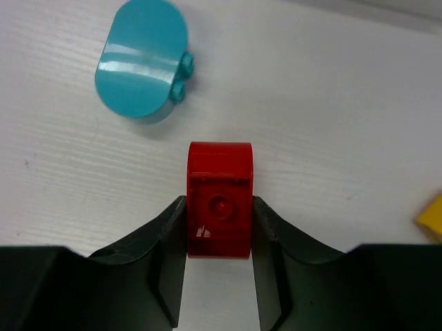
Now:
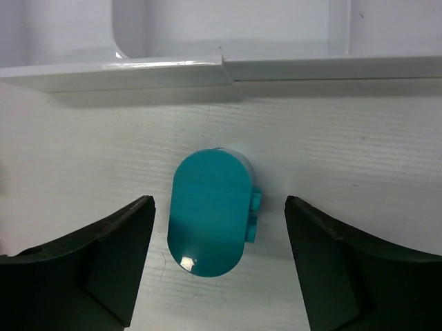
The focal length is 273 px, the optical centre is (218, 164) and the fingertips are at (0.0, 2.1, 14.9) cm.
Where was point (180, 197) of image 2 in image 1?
[118, 35]
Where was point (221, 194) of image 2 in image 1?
[157, 39]
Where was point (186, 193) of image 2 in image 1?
[125, 32]
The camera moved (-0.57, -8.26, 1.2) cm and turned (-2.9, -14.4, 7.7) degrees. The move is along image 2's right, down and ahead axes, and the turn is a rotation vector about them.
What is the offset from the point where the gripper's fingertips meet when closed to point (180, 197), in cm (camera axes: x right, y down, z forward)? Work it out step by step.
Match in image 1: (118, 35)
Lens distortion: small
With the camera's turn undone = (118, 35) rotated by (2.9, 14.4, -7.7) degrees = (173, 36)
Disparity in y = 36 - 197 = -161 px
Pixels from centre = 36 - 164 = -128 px
Depth = (focal length * move down - pixels from centre * move ahead) / disparity = (273 * (-8.26) - (-128) * 1.2) / (-161) = (-2254.98 - (-153.6)) / (-161) = -2101.38 / (-161) = 13.1 cm
Right of the camera = (x - centre x) * depth / focal length = (180 - 218) * 13.1 / 273 = -1.8 cm
Down from the camera = (y - centre y) * depth / focal length = (197 - 164) * 13.1 / 273 = 1.6 cm
Offset = (right, down, depth) - fingertips = (-1.8, 1.6, 13.1) - (0.0, 2.1, 14.9) = (-1.8, -0.5, -1.8) cm
Is that point where the fingertips would close? maybe
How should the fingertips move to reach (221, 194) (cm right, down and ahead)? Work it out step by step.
Match in image 1: (157, 39)
Lens distortion: small
With the camera's turn undone = (157, 39) rotated by (2.9, 14.4, -7.7) degrees = (209, 31)
Disparity in y = 31 - 194 = -163 px
Pixels from centre = 31 - 164 = -133 px
Depth = (focal length * move down - pixels from centre * move ahead) / disparity = (273 * (-8.26) - (-133) * 1.2) / (-163) = (-2254.98 - (-159.6)) / (-163) = -2095.38 / (-163) = 12.9 cm
Right of the camera = (x - centre x) * depth / focal length = (221 - 218) * 12.9 / 273 = 0.1 cm
Down from the camera = (y - centre y) * depth / focal length = (194 - 164) * 12.9 / 273 = 1.4 cm
Offset = (right, down, depth) - fingertips = (0.1, 1.4, 12.9) - (0.0, 2.1, 14.9) = (0.1, -0.7, -2.0) cm
Is that point where the fingertips would close? no
